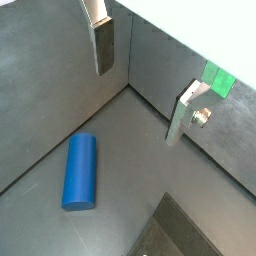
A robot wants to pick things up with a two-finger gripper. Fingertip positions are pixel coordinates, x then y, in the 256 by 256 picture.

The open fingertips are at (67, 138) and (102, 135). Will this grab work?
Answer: No

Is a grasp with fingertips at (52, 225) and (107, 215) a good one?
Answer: No

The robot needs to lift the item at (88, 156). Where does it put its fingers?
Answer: [[62, 174], [101, 172]]

